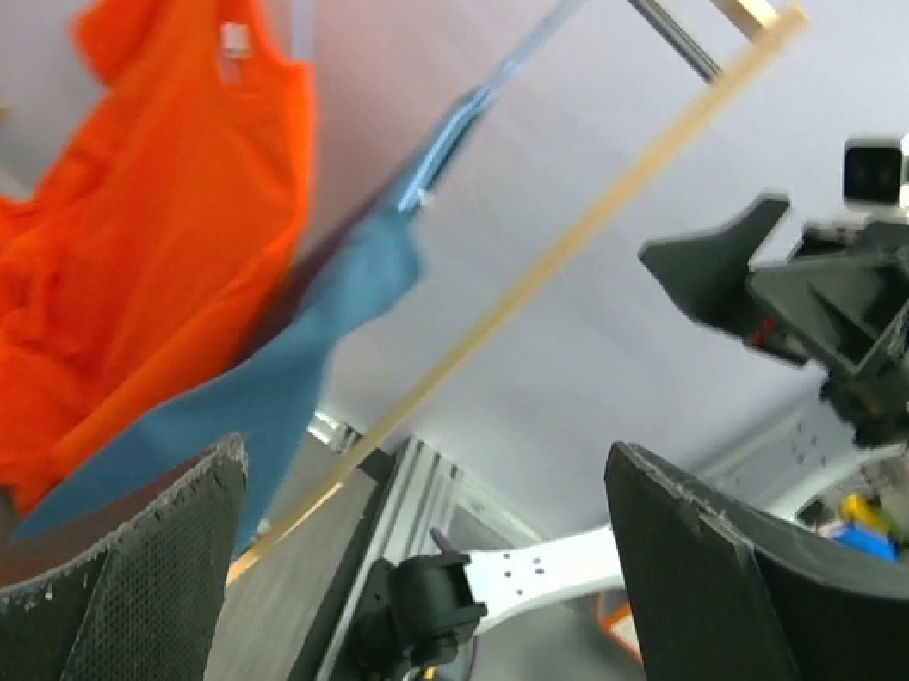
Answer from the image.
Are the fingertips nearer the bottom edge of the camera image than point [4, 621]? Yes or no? No.
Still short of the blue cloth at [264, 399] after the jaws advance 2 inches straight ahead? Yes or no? Yes
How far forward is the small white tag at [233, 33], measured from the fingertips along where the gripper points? Roughly 39.2 centimetres.
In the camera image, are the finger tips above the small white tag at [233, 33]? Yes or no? No.
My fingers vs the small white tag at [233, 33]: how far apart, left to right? My estimate is 14.1 centimetres to the left.
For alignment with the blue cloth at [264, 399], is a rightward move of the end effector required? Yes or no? No
